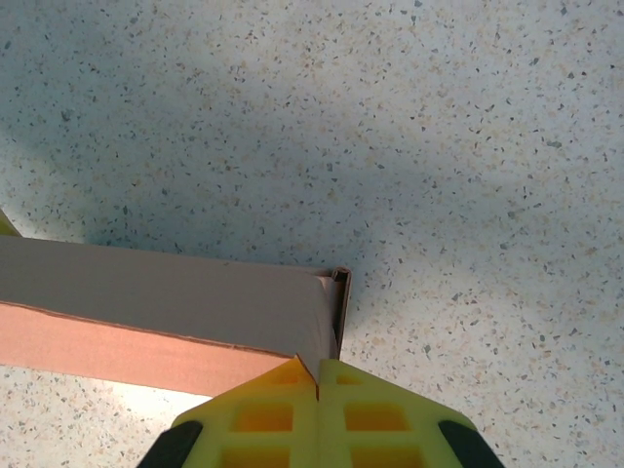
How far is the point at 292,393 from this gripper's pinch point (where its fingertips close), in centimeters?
2.0

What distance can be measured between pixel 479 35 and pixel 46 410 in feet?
1.081

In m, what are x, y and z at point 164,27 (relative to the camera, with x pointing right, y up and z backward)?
(-0.091, 0.129, -0.231)

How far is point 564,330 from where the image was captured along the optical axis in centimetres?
19.6

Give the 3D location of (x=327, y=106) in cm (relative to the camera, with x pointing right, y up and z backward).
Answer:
(0.8, 7.5, -21.7)

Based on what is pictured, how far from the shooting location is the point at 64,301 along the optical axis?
101 millimetres

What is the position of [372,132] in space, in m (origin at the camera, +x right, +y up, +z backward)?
(0.033, 0.059, -0.213)

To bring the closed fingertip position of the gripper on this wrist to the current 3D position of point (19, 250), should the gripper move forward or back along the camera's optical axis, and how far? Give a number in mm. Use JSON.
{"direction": "forward", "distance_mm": 33}

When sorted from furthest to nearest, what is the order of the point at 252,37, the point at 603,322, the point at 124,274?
the point at 252,37 → the point at 603,322 → the point at 124,274

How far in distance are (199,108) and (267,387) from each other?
0.631 ft

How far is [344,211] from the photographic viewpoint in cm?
21.2

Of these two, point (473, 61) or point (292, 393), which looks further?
point (473, 61)

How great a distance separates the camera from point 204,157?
8.78 inches

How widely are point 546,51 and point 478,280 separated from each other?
0.131 meters

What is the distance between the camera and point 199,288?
0.114 meters

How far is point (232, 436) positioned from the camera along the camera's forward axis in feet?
0.197

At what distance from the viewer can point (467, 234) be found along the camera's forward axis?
20.4 centimetres

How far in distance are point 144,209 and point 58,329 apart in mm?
136

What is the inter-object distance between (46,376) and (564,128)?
326 millimetres

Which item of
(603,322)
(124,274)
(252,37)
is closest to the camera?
(124,274)

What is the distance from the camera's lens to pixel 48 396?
0.732 ft

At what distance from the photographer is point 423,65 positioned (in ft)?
0.697

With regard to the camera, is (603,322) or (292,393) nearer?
(292,393)

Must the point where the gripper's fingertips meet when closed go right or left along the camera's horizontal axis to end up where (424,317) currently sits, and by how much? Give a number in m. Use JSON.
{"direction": "right", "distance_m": 0.058}

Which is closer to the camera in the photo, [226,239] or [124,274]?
[124,274]

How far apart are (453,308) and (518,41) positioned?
151mm

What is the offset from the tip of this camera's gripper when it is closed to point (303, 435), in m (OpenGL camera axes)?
(-0.003, 0.003, 0.033)
